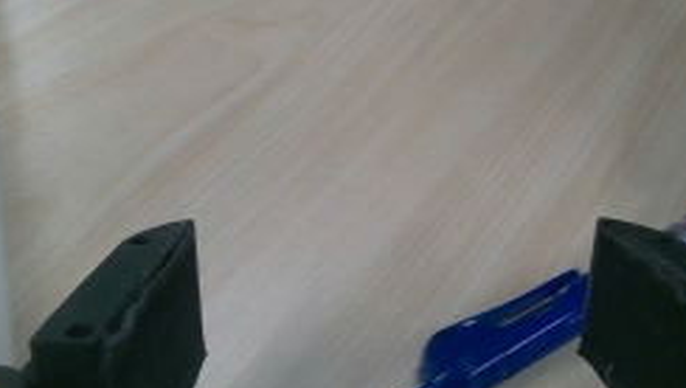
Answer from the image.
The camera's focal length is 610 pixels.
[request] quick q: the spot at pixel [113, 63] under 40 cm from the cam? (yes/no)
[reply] Yes
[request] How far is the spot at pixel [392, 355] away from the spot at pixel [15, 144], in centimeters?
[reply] 11.2 cm
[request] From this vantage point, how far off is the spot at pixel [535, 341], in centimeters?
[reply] 13.5 cm
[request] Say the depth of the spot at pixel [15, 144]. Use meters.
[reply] 0.160 m
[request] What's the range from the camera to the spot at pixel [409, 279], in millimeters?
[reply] 153 mm
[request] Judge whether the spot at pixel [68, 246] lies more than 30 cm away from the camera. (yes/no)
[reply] No
